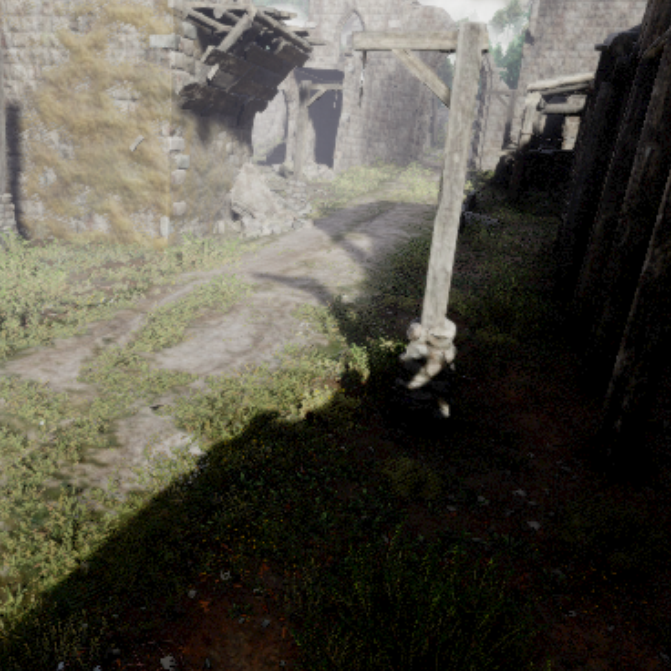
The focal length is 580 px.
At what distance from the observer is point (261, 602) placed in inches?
185

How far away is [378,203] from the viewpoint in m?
24.3

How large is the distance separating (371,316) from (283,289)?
86.3 inches

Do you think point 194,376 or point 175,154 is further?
point 175,154

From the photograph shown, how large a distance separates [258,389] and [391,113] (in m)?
31.8

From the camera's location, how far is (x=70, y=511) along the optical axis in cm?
500

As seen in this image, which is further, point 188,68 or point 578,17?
point 578,17

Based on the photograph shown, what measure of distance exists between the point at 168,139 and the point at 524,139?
15491 mm

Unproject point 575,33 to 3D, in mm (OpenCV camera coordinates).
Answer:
(13101, -16768, 32179)

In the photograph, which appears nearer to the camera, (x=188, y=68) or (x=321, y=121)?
(x=188, y=68)

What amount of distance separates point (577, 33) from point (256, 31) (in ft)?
81.7

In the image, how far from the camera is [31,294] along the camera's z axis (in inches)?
451

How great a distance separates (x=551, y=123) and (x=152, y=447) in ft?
129

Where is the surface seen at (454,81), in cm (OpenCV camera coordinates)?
(135, -295, 663)

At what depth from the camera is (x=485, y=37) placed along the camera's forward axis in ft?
21.3

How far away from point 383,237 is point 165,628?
14850 millimetres

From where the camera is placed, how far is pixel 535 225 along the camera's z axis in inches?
876

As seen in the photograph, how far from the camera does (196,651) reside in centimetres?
420

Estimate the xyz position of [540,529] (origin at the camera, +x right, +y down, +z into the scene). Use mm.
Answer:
(1907, 1800, 5937)

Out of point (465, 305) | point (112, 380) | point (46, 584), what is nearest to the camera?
point (46, 584)

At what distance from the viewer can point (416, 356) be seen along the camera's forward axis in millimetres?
7547

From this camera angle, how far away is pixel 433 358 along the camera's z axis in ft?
24.6

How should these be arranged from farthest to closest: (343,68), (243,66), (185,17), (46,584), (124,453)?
(343,68), (243,66), (185,17), (124,453), (46,584)
